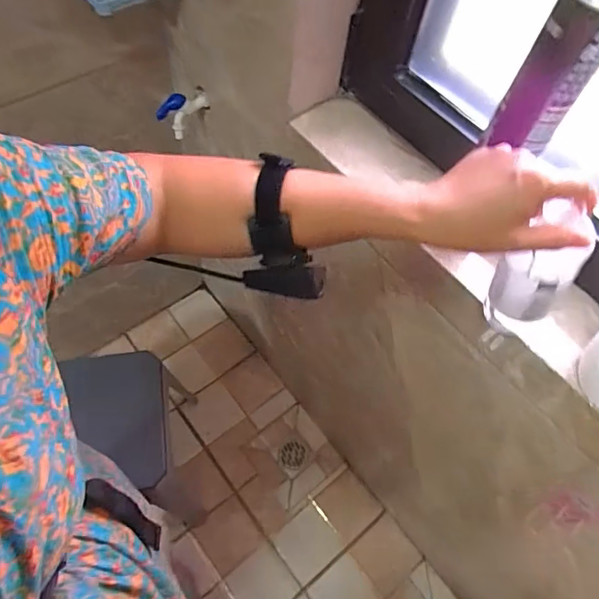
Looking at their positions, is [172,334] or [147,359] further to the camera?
[172,334]

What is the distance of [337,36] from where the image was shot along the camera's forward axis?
2.150ft

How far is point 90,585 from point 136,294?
1079 millimetres

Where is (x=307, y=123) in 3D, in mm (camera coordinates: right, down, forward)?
(11, -254, 696)

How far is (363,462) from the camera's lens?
1308 mm

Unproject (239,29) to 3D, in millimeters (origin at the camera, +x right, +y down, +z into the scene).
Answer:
(-88, -391, 695)

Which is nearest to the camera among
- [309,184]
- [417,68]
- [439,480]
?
[309,184]

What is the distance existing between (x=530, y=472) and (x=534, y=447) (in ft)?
0.28

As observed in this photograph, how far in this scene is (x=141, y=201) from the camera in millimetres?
367

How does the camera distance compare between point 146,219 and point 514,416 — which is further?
point 514,416

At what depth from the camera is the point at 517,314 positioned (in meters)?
0.47

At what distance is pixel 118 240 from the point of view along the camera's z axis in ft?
1.16

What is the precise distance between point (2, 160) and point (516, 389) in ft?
1.94

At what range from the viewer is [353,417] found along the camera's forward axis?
1.23 m

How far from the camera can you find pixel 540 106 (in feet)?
1.51

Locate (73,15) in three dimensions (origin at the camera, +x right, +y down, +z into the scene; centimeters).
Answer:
(-33.6, -42.3, 71.0)

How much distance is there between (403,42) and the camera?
647 mm

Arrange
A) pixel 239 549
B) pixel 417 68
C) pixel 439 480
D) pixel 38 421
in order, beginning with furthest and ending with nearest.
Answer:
pixel 239 549, pixel 439 480, pixel 417 68, pixel 38 421

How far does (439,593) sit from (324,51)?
1296 mm

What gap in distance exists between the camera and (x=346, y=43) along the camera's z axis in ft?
2.21

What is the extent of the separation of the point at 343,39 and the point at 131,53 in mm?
377

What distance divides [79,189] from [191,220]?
104 millimetres

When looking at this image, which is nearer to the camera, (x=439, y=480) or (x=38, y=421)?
(x=38, y=421)
